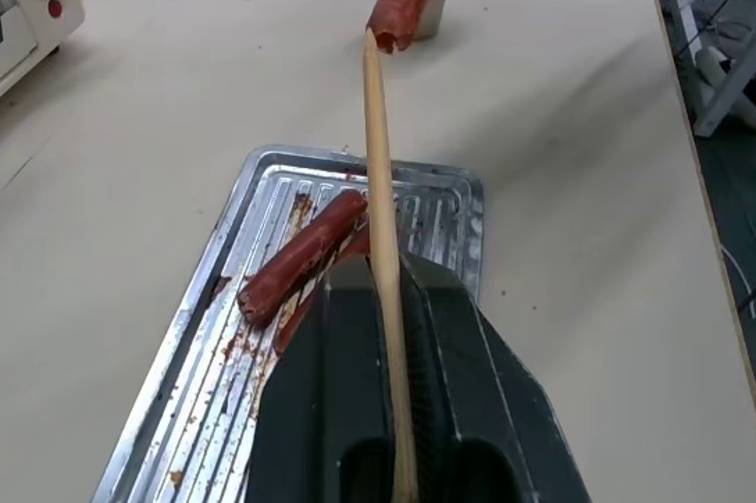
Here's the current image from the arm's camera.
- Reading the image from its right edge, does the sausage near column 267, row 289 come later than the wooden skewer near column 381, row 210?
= yes
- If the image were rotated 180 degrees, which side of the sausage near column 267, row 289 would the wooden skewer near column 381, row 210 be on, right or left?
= left
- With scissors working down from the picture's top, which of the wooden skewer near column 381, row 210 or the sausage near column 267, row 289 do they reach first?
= the wooden skewer
